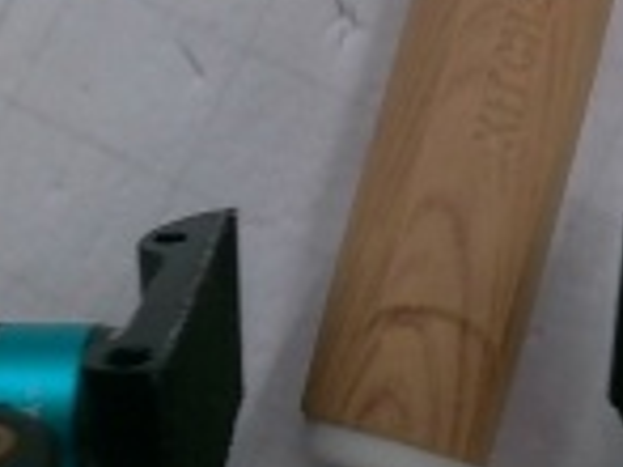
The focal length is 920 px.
* **viewer distance to the spot at (x=468, y=290) (mm):** 96
* **handle visible:** yes
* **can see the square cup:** no
